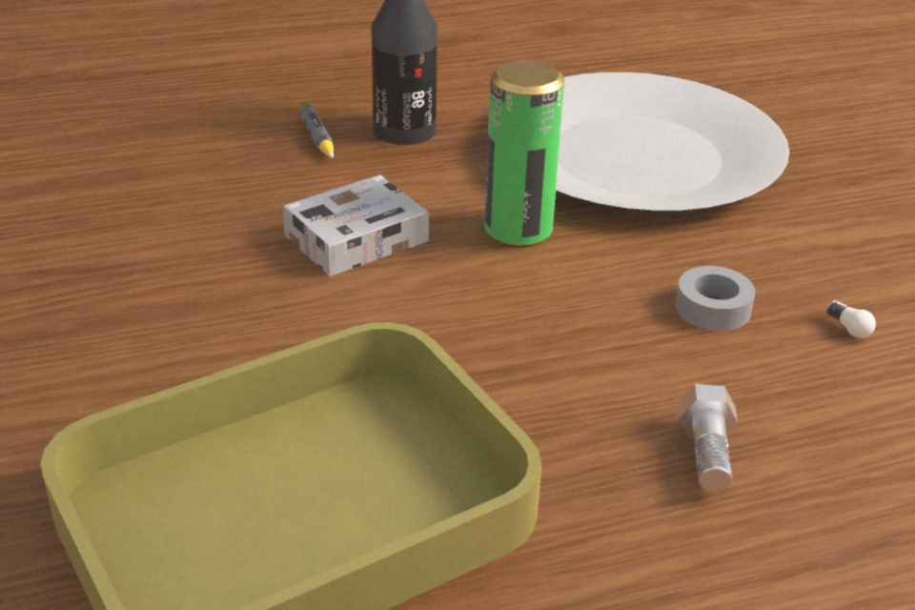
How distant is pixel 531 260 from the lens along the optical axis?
0.91 metres

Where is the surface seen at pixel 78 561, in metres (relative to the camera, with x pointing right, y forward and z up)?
(-0.196, 0.624, -0.133)

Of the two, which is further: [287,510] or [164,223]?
[164,223]

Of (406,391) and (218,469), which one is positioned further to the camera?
(406,391)

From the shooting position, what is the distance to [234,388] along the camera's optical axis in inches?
28.81

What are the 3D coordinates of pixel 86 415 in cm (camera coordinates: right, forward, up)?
(-23.2, 75.3, -6.9)

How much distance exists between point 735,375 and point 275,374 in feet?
0.99

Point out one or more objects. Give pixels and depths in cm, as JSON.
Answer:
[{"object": "box", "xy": [355, 224], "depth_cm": 89.2}, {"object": "marker", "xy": [315, 129], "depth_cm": 104.4}]

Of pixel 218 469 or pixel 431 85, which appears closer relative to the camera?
pixel 218 469

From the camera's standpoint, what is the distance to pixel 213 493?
696 millimetres

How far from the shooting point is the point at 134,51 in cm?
119.7

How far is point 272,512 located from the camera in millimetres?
684

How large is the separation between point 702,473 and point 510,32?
2.253 feet

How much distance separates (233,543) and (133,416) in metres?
0.10

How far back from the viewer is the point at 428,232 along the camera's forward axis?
36.22 inches

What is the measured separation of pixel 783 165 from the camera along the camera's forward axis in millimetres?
991

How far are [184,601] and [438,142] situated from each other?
1.759 ft

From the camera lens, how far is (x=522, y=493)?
64.9 cm
